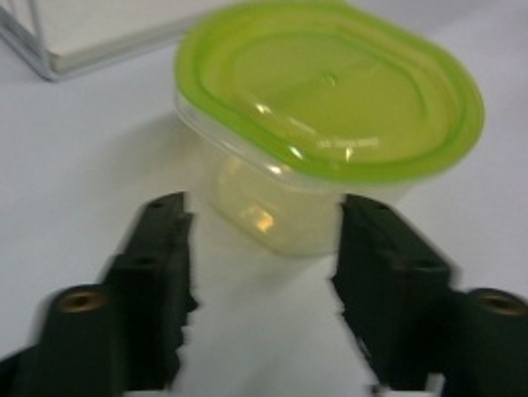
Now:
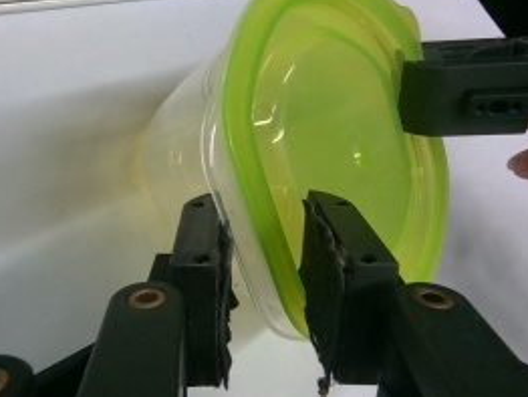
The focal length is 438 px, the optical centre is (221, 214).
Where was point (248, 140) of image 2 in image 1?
moved
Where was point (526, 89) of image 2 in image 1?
moved
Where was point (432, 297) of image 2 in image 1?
on the gripper
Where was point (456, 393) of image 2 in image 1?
on the gripper
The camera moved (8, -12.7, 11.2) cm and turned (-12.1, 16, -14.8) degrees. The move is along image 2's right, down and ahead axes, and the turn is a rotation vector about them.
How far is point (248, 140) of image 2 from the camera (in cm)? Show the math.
Match in image 1: it moved, so can't triangulate
Depth by eye: about 9.5 cm
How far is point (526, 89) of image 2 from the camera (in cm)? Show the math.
Match in image 1: it moved, so can't triangulate
Depth by eye: about 13.1 cm
